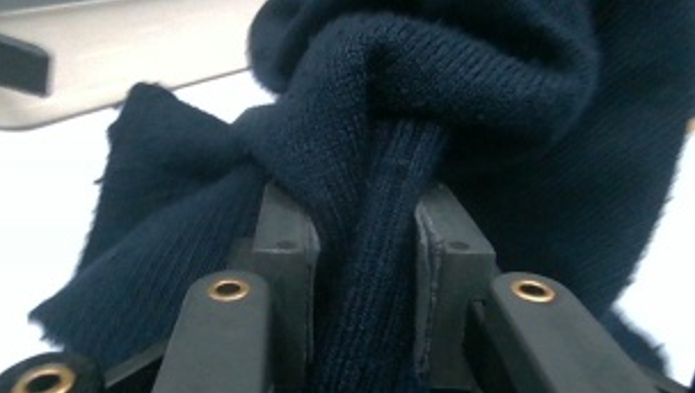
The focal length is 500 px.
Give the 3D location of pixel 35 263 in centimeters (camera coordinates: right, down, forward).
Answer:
(-13.5, 2.9, 20.6)

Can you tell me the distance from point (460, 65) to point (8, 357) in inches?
7.07

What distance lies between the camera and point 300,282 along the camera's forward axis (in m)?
0.079

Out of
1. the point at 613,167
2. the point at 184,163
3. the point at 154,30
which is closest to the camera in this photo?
the point at 613,167

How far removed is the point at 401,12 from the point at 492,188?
47mm

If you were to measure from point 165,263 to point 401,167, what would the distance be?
57mm

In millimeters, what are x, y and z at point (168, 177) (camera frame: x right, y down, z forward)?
(-55, -6, 148)

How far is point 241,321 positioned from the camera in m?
0.063

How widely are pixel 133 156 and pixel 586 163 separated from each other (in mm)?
128

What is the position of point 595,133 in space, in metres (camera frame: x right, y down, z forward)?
(0.058, -0.015, 0.121)

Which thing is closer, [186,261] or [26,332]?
[186,261]

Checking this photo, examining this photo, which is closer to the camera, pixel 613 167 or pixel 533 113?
pixel 533 113

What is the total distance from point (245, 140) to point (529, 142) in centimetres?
6.2

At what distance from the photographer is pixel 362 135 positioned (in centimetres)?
9.6

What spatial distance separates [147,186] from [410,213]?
0.309ft

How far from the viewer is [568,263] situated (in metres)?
0.124

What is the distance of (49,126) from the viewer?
298mm

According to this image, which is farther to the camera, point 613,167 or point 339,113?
point 613,167

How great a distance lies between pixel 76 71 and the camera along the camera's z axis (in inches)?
11.61

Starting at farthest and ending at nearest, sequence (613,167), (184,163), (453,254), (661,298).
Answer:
1. (661,298)
2. (184,163)
3. (613,167)
4. (453,254)

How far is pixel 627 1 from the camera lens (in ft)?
0.383

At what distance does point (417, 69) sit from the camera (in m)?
0.094

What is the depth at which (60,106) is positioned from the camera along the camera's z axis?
29.9cm
